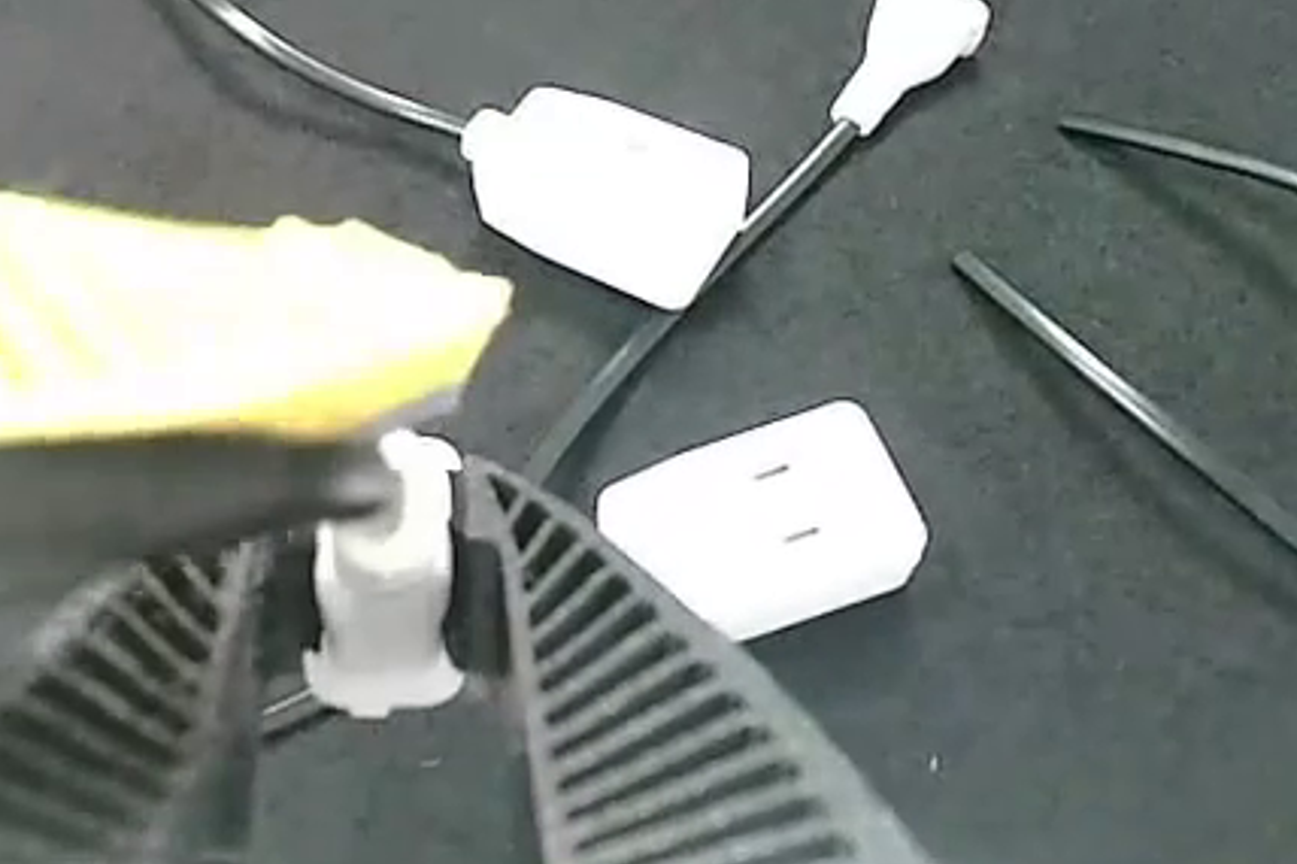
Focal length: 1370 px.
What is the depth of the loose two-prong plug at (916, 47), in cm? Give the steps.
True size ≈ 2.0 cm
Edge pixels: (867, 28), (958, 63)
Apparent size = √((958 − 867)² + (63 − 28)²) = 97 px
Depth = focal length × true size ÷ apparent size = 1370 × 2.0 ÷ 97 = 28.2 cm
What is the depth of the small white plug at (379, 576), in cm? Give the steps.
True size ≈ 1.2 cm
Edge pixels: (312, 577), (451, 575)
Apparent size = √((451 − 312)² + (577 − 575)²) = 139 px
Depth = focal length × true size ÷ apparent size = 1370 × 1.2 ÷ 139 = 11.8 cm
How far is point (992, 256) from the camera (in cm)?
27.5
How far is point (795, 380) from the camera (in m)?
0.263
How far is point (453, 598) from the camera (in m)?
0.122
